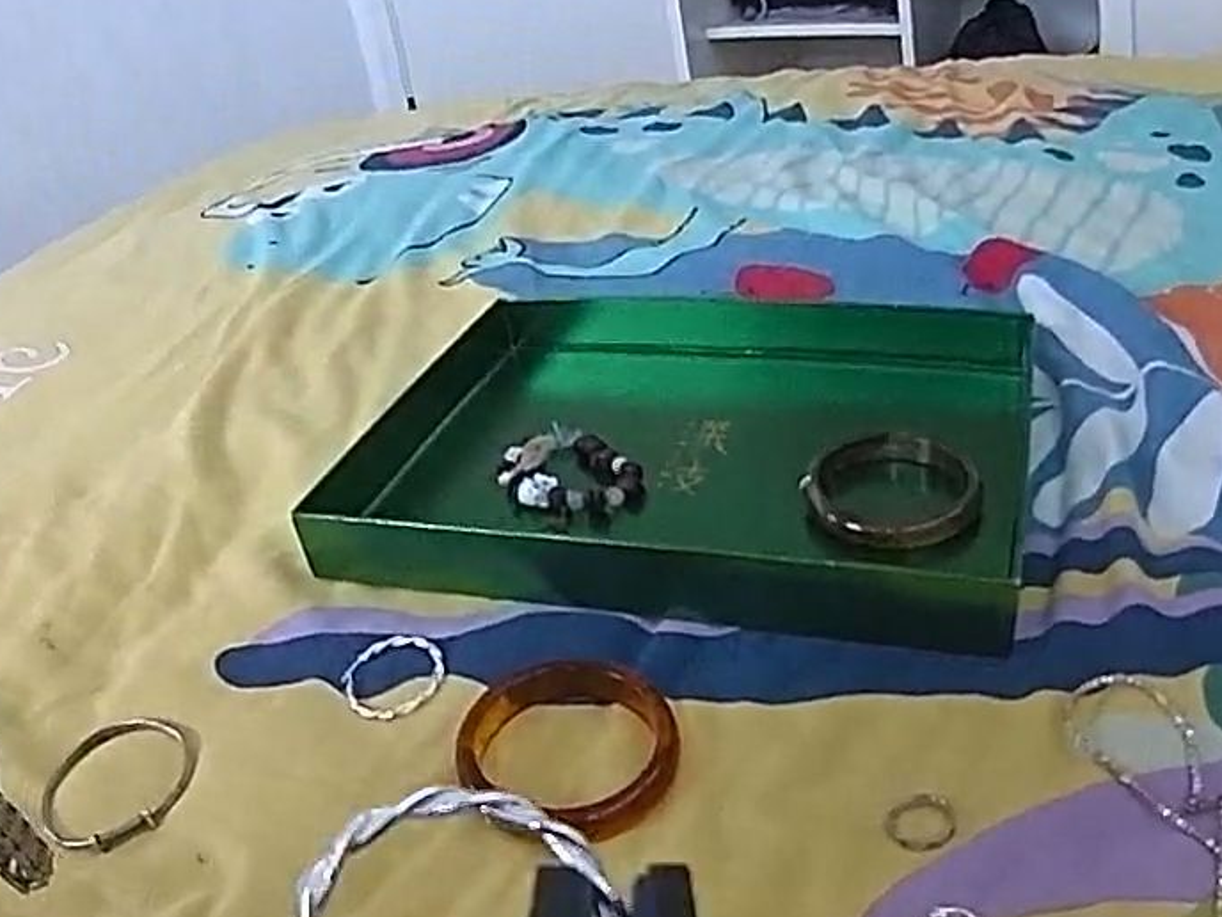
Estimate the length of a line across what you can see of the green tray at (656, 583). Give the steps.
Physical size ~ 31.1 cm
Edges: (374, 423), (1028, 485)
Size in the image = sqrt((1028 - 374)**2 + (485 - 423)**2) = 657 px
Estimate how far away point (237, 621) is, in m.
0.469
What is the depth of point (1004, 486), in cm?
45.0
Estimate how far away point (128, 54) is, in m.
1.980
